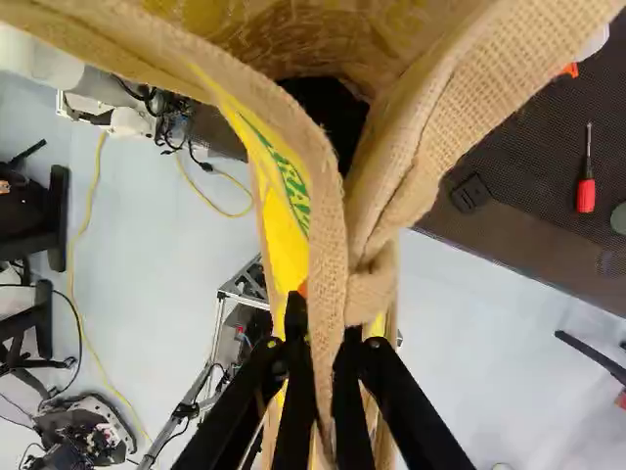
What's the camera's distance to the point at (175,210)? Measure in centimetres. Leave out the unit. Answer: 118
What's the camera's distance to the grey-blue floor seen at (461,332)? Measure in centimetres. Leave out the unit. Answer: 128
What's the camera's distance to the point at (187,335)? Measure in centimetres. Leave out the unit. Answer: 137
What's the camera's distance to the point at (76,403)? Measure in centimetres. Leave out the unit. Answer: 144
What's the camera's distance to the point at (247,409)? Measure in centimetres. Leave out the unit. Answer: 10
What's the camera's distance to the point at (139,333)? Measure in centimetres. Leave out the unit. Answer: 139
